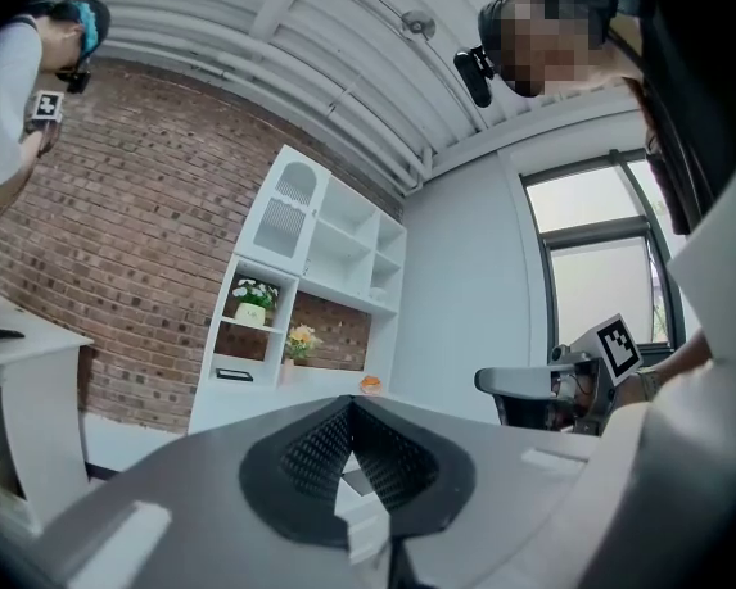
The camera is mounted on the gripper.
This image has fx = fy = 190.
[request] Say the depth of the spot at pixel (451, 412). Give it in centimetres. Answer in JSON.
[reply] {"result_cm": 107.9}
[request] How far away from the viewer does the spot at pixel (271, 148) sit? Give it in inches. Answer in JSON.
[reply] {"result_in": 42.2}
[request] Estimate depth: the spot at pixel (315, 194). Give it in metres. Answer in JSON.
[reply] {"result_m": 0.912}
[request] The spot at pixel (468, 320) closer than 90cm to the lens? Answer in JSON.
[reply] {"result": false}
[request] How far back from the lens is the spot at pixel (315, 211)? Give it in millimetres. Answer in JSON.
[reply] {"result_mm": 883}
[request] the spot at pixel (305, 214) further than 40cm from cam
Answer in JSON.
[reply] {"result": true}
